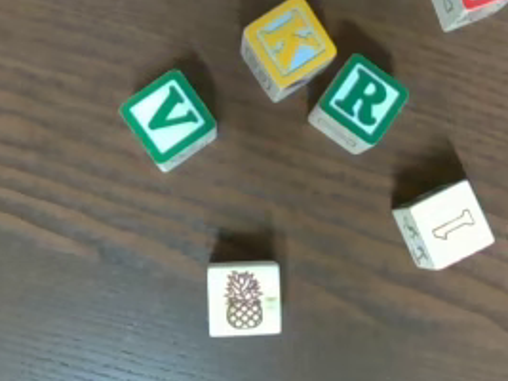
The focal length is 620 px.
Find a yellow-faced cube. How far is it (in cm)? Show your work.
Position in the image: (288, 44)
Endpoints: (264, 14), (308, 81)
Size in the image = √((308 - 264)² + (81 - 14)²) = 80 px
Actual size ≈ 3.3 cm
Distance from the camera = focal length × actual size / size in the image = 620 × 3.3 / 80 = 25.6 cm
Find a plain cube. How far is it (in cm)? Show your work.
Position in the image: (444, 225)
Endpoints: (430, 195), (458, 259)
Size in the image = √((458 - 430)² + (259 - 195)²) = 70 px
Actual size ≈ 3.0 cm
Distance from the camera = focal length × actual size / size in the image = 620 × 3.0 / 70 = 26.6 cm
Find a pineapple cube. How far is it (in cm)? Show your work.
Position in the image: (246, 282)
Endpoints: (208, 299), (280, 299)
Size in the image = 280 - 208 = 72 px
Actual size ≈ 3.0 cm
Distance from the camera = focal length × actual size / size in the image = 620 × 3.0 / 72 = 25.8 cm
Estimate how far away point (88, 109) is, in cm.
28.3
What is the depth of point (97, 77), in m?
0.283
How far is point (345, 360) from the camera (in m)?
0.293
